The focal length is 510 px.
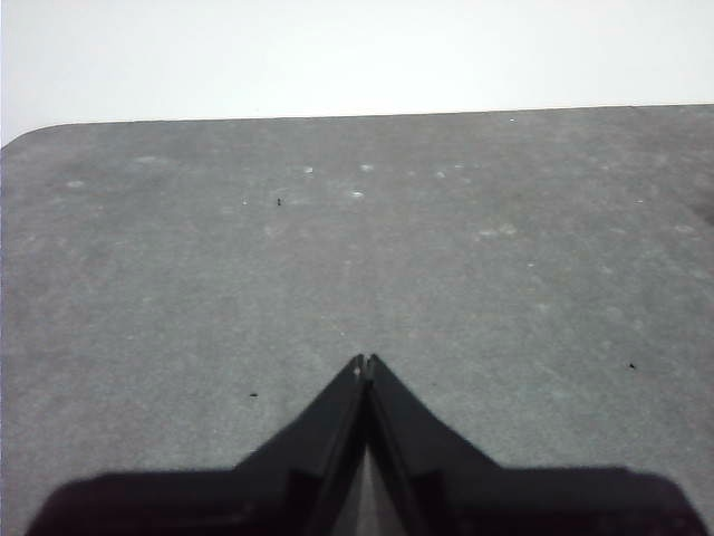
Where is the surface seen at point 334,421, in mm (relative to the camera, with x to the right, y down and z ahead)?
(-6, 28, 94)

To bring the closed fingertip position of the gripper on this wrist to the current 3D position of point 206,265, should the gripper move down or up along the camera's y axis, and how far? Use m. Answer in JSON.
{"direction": "up", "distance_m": 0.030}

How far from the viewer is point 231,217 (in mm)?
458

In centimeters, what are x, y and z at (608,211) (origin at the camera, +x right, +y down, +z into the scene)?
(22.2, -5.2, 46.6)

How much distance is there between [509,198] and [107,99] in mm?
537

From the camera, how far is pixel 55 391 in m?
0.283

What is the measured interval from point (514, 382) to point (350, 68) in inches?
20.88

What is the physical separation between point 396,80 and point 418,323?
472mm

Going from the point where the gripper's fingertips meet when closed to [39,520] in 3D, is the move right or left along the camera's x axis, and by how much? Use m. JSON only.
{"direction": "left", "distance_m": 0.034}

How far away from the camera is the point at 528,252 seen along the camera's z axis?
406 mm

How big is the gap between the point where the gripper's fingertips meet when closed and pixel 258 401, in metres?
0.161

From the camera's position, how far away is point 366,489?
0.233 m

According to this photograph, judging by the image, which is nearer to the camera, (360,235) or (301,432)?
(301,432)

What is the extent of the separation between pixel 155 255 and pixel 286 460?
1.181 ft

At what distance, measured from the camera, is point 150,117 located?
69.2cm

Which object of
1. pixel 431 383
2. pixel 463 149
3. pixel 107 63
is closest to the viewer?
pixel 431 383

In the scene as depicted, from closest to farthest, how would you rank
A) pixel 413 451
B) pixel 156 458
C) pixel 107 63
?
pixel 413 451, pixel 156 458, pixel 107 63

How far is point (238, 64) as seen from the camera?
66.8 cm

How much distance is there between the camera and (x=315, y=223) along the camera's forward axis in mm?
448

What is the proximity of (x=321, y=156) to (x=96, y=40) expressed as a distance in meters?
0.328

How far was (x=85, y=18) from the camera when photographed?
0.621 m

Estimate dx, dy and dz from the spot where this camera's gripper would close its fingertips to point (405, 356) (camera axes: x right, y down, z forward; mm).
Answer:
(24, 26, 172)

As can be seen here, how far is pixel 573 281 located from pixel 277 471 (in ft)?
1.152

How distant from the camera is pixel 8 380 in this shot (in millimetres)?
289

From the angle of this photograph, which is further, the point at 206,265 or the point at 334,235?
the point at 334,235

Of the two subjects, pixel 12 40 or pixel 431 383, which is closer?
pixel 431 383

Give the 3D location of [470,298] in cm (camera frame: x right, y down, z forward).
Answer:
(7.3, 2.1, 35.3)
